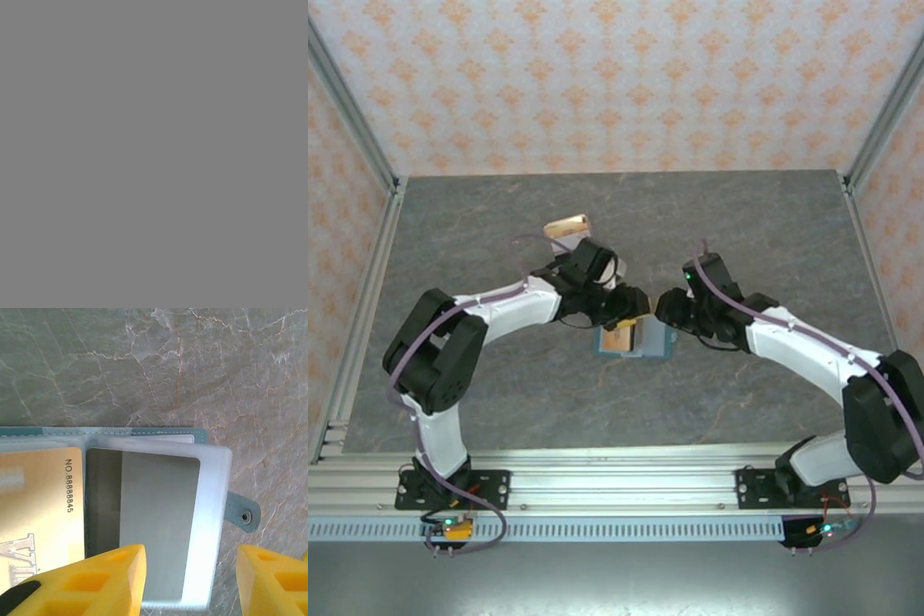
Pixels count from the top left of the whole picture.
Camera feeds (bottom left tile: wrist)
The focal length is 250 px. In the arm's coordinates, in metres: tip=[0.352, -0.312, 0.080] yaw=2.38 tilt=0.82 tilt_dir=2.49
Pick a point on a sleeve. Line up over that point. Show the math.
Sleeve: at (209, 501)
Where the gripper would land: (124, 512)
Error right in the picture ≈ 0.032 m
Error up in the picture ≈ 0.003 m
Picture right, in the arm's axes = (cos(yaw), sin(yaw)) = (cos(2.38), sin(2.38)) = (-0.724, 0.690)
Picture up, in the arm's axes = (-sin(yaw), cos(yaw)) = (-0.690, -0.724)
Move = error right × picture right + error up × picture up = 0.032 × (-0.724, 0.690) + 0.003 × (-0.690, -0.724) = (-0.025, 0.020) m
New position = tip + move = (0.352, -0.312) + (-0.025, 0.020) = (0.327, -0.292) m
Length of the move = √((-0.025)² + 0.020²) = 0.032 m
Lined up before moving (within 0.02 m)? 0.032 ≥ 0.02, so no
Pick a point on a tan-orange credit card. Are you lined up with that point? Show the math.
Tan-orange credit card: at (30, 508)
Where the gripper would land: (124, 512)
Error right in the picture ≈ -0.034 m
Error up in the picture ≈ 0.014 m
Picture right, in the arm's axes = (cos(yaw), sin(yaw)) = (cos(2.38), sin(2.38)) = (-0.724, 0.690)
Picture up, in the arm's axes = (-sin(yaw), cos(yaw)) = (-0.690, -0.724)
Move = error right × picture right + error up × picture up = -0.034 × (-0.724, 0.690) + 0.014 × (-0.690, -0.724) = (0.015, -0.034) m
New position = tip + move = (0.352, -0.312) + (0.015, -0.034) = (0.367, -0.346) m
Length of the move = √(0.015² + (-0.034)²) = 0.037 m
Lined up (within 0.02 m)? 0.037 ≥ 0.02, so no
